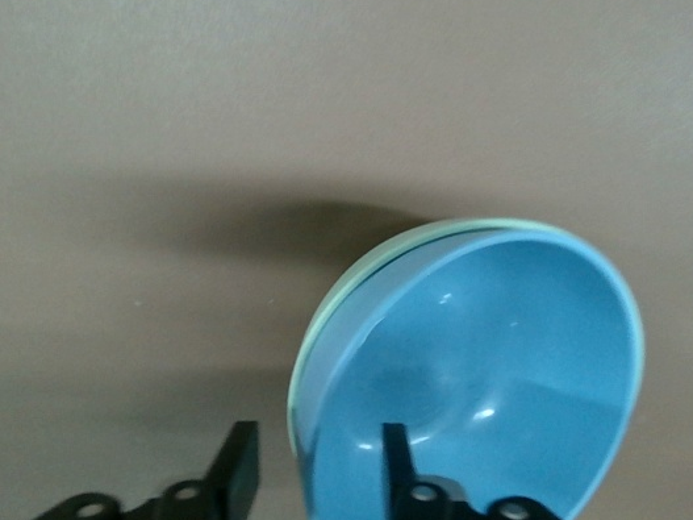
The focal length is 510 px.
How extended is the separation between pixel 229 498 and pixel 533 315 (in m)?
0.141

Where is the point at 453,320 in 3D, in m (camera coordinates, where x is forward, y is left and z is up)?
(0.220, -0.046, -0.026)

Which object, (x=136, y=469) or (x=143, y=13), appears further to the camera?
(x=136, y=469)

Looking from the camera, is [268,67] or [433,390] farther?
[433,390]

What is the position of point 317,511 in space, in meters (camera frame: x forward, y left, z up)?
(0.157, 0.009, -0.078)

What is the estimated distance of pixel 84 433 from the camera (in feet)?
0.740

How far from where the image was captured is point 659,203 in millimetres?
236

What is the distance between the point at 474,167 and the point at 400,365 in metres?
0.091

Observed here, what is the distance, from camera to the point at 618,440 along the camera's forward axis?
0.195 m

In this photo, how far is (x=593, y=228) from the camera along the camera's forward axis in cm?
23.4

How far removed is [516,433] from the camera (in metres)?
0.217

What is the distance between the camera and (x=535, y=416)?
21.5 cm

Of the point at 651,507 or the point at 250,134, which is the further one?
the point at 651,507

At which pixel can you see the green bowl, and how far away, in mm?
[309, 344], 169 mm

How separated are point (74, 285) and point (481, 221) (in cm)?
16.1

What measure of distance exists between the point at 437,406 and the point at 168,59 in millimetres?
179

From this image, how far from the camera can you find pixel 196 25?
0.602ft

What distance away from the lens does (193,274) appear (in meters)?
0.211
